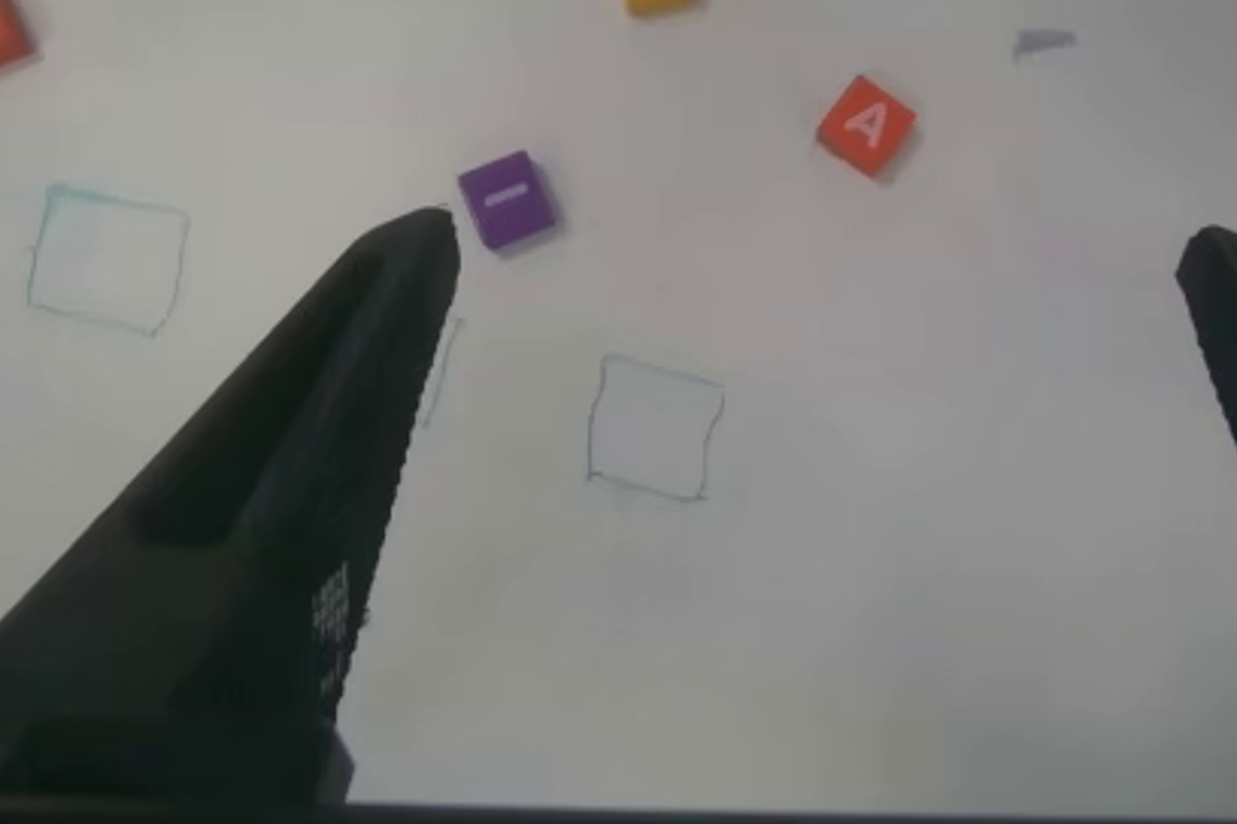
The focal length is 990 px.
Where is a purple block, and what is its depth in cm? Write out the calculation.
Position in the image: (501, 189)
Opposite edges: (492, 162), (522, 238)
Size in pixels = √((522 − 492)² + (238 − 162)²) = 82 px
Real size ≈ 3.3 cm
Distance from the camera = focal length × real size / size in pixels = 990 × 3.3 / 82 = 39.8 cm
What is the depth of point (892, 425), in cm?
39.9
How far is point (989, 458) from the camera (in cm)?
39.9
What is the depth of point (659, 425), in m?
0.393
